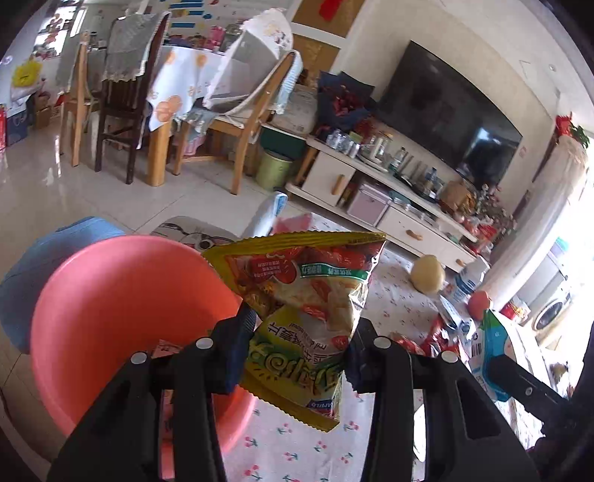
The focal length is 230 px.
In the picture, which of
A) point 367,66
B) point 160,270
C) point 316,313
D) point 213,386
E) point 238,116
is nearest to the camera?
point 213,386

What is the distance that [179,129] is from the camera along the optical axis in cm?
109.5

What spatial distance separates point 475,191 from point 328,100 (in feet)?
4.456

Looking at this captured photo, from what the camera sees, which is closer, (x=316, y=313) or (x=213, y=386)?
(x=213, y=386)

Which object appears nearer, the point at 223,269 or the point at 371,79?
the point at 223,269

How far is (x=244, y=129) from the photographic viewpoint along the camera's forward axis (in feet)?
3.588

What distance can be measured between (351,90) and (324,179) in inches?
25.12

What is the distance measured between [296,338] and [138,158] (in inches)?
65.59

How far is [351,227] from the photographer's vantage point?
1.506 metres

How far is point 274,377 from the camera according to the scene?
0.085 m

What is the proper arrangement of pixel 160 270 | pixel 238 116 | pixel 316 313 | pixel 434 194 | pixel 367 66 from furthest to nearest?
pixel 434 194 → pixel 367 66 → pixel 238 116 → pixel 160 270 → pixel 316 313

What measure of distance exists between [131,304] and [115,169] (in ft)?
4.414

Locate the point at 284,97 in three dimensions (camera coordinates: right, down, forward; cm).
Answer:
(-6.8, -79.7, 109.8)

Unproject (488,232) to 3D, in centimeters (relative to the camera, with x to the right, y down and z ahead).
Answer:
(151.2, -6.9, 134.6)

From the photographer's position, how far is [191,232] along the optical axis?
1.889 feet

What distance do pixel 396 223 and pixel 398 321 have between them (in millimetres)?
1212

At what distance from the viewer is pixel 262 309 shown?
3.62 inches

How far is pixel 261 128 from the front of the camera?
135.0 cm

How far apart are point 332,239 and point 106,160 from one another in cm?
170.1

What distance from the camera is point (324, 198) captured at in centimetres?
143.6

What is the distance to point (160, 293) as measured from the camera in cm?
23.3

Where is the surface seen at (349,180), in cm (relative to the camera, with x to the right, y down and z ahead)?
(33.5, -38.7, 139.6)

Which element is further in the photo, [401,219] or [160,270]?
[401,219]
